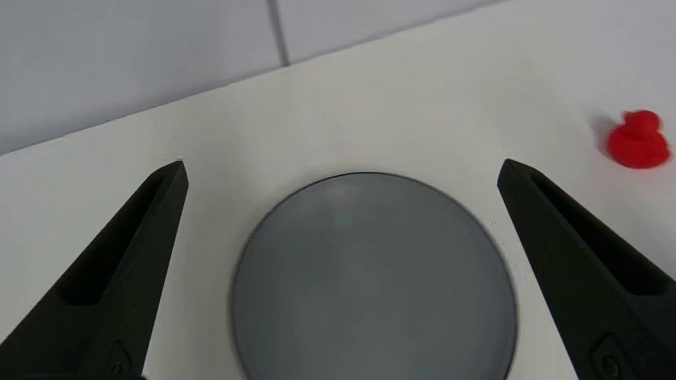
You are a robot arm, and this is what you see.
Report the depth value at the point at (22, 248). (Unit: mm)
~398mm
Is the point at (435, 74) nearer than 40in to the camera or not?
Yes
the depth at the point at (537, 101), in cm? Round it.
~44cm
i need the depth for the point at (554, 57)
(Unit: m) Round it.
~0.47m
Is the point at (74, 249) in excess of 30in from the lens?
No
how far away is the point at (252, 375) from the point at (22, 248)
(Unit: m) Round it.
~0.28m
